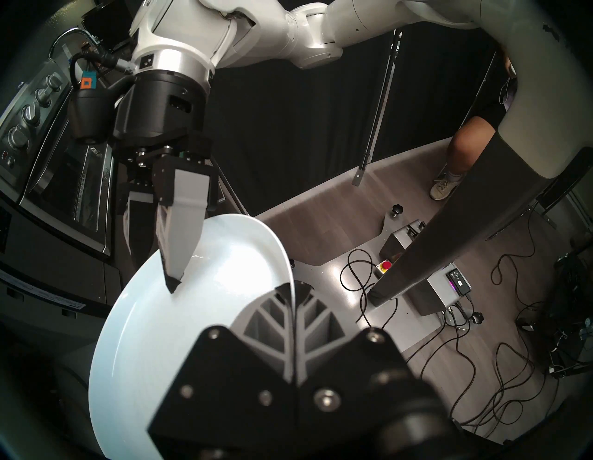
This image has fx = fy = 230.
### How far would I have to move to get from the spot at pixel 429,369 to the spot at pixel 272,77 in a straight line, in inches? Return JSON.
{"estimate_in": 56.1}

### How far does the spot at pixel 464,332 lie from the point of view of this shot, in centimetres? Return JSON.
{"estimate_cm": 100.0}

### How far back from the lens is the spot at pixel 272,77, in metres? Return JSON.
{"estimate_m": 0.735}

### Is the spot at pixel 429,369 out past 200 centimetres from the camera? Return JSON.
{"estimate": false}

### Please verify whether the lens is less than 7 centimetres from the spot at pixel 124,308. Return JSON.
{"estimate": false}

